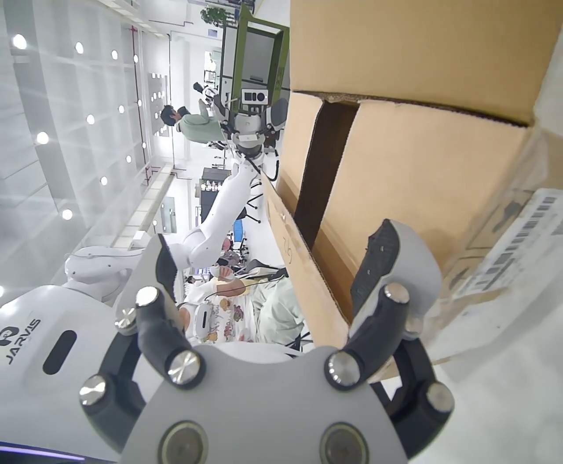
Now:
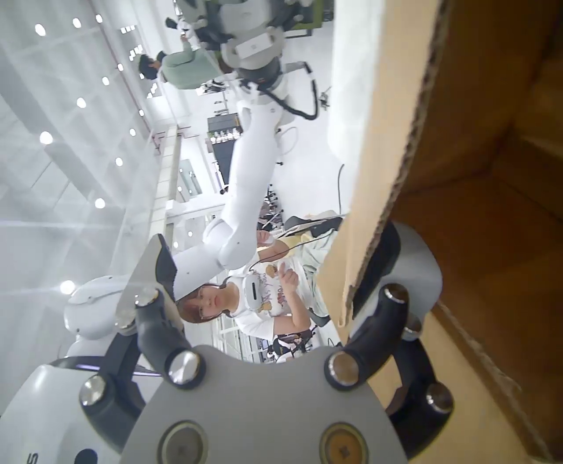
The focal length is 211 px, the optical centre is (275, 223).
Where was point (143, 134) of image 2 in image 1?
[138, 163]
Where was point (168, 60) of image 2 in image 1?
[187, 118]
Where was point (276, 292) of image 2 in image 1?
[225, 325]
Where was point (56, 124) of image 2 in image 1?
[58, 129]
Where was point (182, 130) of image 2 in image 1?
[177, 171]
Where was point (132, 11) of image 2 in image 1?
[166, 64]
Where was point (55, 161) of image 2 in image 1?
[41, 161]
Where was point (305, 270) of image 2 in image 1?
[254, 306]
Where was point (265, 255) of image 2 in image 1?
[222, 288]
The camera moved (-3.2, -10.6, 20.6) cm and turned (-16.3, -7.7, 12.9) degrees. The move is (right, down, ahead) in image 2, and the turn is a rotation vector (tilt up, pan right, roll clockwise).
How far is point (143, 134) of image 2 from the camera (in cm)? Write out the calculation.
In image 1: (138, 163)
Lens distortion: small
Corrected for the turn = (138, 163) rotated by (16.3, 7.7, -12.9) degrees = (147, 131)
Shift in x = 147 − 143 = 4 px, too small to triangulate
Depth ≈ 588.9 cm
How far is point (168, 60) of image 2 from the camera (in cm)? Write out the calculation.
In image 1: (187, 118)
Lens distortion: too large to triangulate
Depth ≈ 182.8 cm
